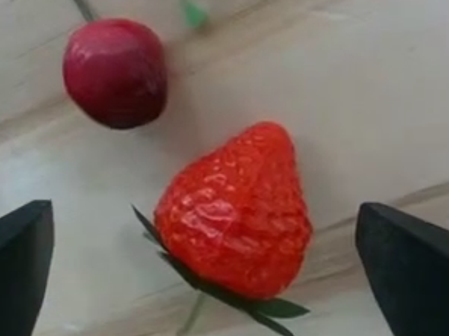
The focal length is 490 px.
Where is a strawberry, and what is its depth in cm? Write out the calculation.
Position in the image: (238, 212)
Edges: (198, 288), (305, 199)
Size in pixels = √((305 - 198)² + (288 - 199)²) = 139 px
Physical size ≈ 2.7 cm
Depth = focal length × physical size / size in pixels = 490 × 2.7 / 139 = 9.5 cm
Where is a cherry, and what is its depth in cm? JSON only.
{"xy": [115, 71], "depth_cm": 9.1}
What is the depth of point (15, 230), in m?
0.087
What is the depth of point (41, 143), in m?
0.119
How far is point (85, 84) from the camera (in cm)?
9.2
